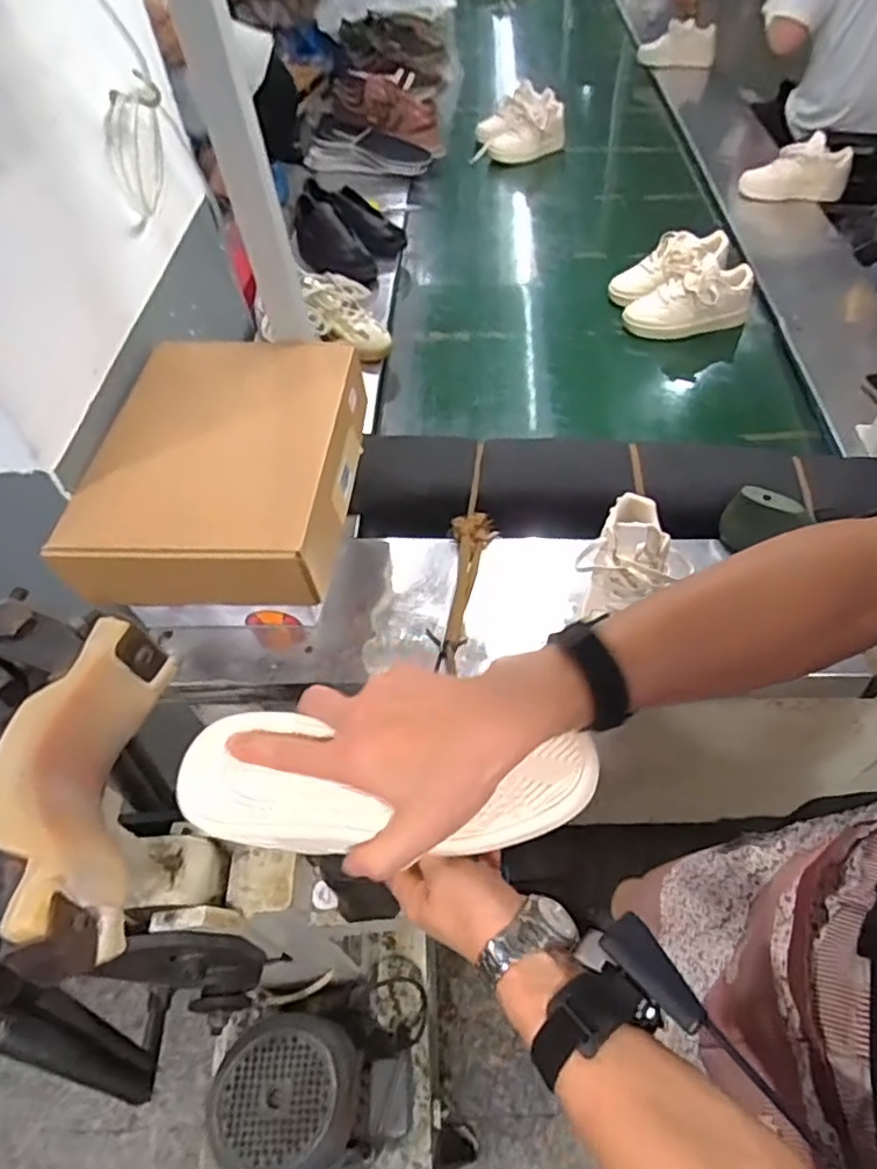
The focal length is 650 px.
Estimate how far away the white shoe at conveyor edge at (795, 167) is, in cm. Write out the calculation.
Edges: (739, 176), (849, 178)
Real size ≈ 25.9 cm
Apparent size = √((849 − 739)² + (178 − 176)²) = 110 px
Distance = focal length × real size ÷ apparent size = 650 × 25.9 ÷ 110 = 153.0 cm
